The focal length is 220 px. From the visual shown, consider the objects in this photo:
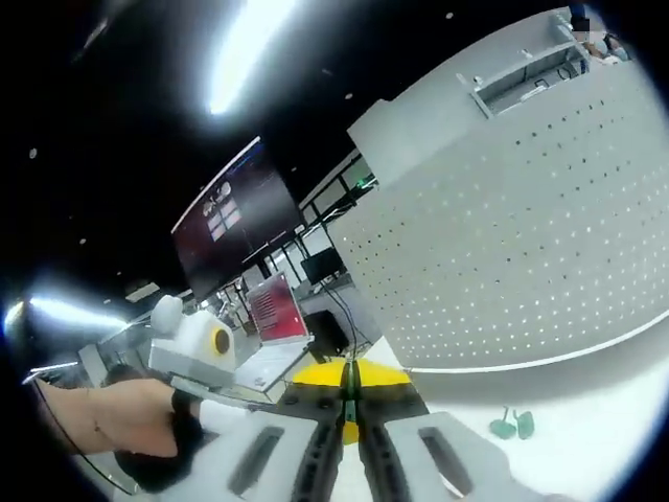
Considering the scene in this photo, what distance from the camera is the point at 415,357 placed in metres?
0.42

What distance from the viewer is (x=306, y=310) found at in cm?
298.0

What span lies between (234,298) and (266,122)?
367.1 cm

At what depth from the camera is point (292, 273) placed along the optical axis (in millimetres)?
5948

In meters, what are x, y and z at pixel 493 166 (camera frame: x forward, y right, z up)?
(0.208, 0.176, 0.109)

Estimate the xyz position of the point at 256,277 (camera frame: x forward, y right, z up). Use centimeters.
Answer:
(457.1, -200.1, -45.5)

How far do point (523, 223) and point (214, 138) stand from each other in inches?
106.79

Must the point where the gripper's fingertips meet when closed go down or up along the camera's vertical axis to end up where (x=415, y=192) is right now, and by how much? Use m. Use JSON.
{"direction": "up", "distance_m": 0.146}

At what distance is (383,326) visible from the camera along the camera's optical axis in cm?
44.9

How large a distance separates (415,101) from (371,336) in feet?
10.03

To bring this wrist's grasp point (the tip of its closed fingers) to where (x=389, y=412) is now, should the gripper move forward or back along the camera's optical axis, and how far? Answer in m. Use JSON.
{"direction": "back", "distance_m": 0.068}

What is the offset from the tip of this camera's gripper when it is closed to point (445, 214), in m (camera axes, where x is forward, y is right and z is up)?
(0.150, 0.122, 0.113)

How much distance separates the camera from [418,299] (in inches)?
14.28

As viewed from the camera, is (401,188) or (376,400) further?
(401,188)

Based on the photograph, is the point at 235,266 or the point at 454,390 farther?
the point at 235,266

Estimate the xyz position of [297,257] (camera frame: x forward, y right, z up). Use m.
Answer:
(5.870, -1.353, -0.022)

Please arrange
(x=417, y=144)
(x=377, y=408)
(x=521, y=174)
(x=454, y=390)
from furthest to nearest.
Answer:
(x=417, y=144)
(x=454, y=390)
(x=521, y=174)
(x=377, y=408)

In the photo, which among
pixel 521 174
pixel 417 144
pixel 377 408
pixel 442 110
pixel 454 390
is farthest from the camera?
pixel 417 144

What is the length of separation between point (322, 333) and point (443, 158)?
253.5 centimetres

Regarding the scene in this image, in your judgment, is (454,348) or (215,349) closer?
(215,349)

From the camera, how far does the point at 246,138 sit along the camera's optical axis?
2191mm

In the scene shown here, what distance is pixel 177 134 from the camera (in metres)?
1.47

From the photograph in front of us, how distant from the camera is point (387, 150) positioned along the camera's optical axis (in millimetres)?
2736

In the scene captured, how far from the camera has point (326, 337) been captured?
98.59 inches

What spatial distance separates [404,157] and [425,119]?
0.61 metres

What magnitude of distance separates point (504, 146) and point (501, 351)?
312 mm

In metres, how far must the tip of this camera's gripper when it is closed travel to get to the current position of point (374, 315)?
0.34
